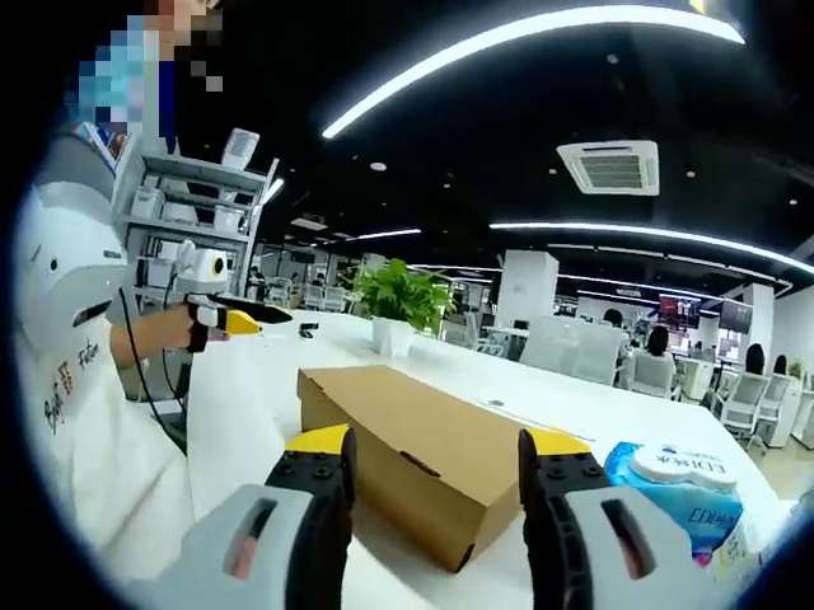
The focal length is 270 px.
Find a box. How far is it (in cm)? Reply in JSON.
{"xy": [436, 454], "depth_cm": 18.6}
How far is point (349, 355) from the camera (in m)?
0.82
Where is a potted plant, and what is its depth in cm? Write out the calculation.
Location: (405, 301)
Endpoints: (371, 315), (447, 290)
Apparent size = √((447 - 371)² + (315 - 290)²) = 80 px
Physical size ≈ 27.5 cm
Distance = focal length · physical size / apparent size = 270 · 27.5 / 80 = 92.8 cm
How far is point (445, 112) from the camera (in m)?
2.00
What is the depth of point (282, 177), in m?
3.58
